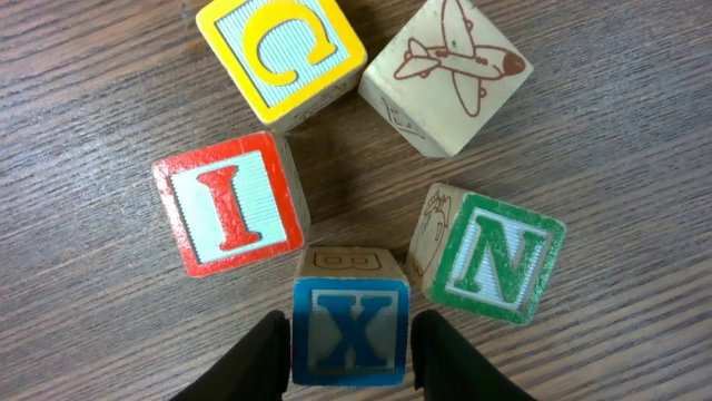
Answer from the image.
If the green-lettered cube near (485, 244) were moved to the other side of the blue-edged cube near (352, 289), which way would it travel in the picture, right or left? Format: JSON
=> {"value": "left"}
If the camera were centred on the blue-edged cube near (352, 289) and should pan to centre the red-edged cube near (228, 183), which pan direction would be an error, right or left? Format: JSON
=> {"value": "right"}
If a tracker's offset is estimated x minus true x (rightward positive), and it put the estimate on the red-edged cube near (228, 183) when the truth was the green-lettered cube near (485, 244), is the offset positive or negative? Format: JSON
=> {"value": "negative"}
